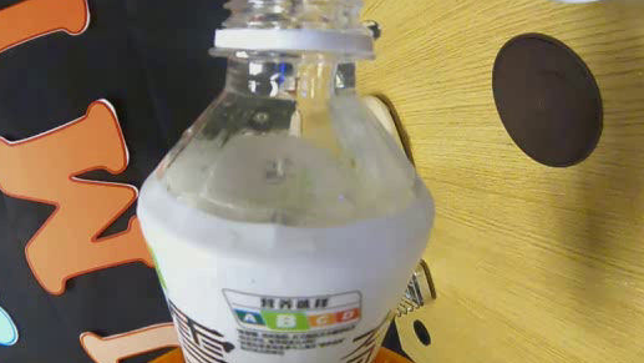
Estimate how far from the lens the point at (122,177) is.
26.1 inches
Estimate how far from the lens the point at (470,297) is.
18.8 inches
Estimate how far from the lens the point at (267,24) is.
2.8 inches
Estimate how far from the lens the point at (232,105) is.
3.0 inches
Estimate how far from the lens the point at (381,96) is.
20.1 inches
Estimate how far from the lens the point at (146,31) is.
25.1 inches
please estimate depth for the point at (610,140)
8.6 inches
